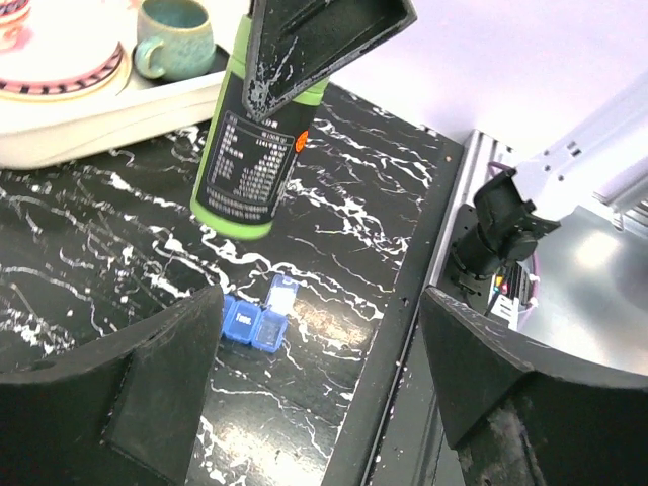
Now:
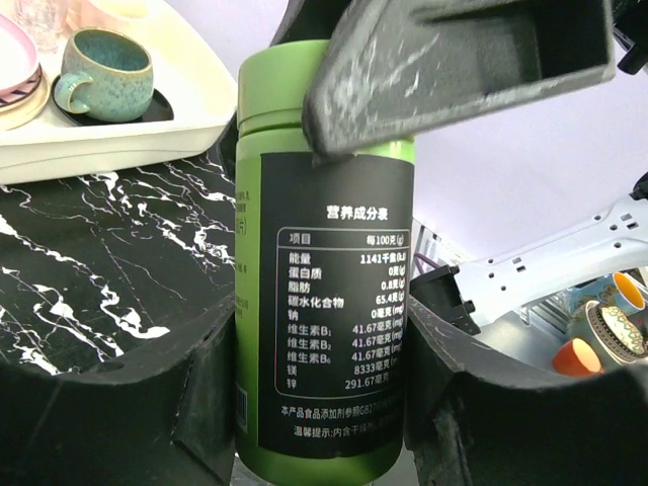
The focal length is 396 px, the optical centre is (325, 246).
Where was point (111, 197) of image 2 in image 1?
[195, 148]
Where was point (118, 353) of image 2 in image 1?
[222, 276]
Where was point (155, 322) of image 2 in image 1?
[248, 249]
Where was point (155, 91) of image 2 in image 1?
[216, 45]
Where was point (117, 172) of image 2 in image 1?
[197, 125]
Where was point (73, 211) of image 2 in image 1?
[167, 163]
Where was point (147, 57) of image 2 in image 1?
[204, 12]
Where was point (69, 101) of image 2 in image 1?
[148, 67]
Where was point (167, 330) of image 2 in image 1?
[258, 256]
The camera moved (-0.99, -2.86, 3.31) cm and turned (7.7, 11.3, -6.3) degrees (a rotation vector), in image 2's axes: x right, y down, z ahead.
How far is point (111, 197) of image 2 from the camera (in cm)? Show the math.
In image 1: (195, 148)
Lens distortion: small
Without the rotation = (195, 148) rotated by (-7.7, -11.3, 6.3) degrees = (116, 178)
Disparity in y = 178 - 197 = -19 px
Pixels from centre = 178 - 246 = -68 px
Depth = (focal length * move down - pixels from centre * move ahead) / disparity = (396 * (-2.86) - (-68) * 3.31) / (-19) = (-1132.56 - (-225.08)) / (-19) = -907.48 / (-19) = 47.8 cm
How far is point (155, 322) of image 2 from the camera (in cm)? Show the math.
In image 1: (248, 249)
Lens distortion: small
Without the rotation = (248, 249) rotated by (-7.7, -11.3, 6.3) degrees = (159, 291)
Disparity in y = 291 - 322 = -31 px
Pixels from centre = 291 - 246 = 45 px
Depth = (focal length * move down - pixels from centre * move ahead) / disparity = (396 * (-2.86) - 45 * 3.31) / (-31) = (-1132.56 - 148.95) / (-31) = -1281.51 / (-31) = 41.3 cm
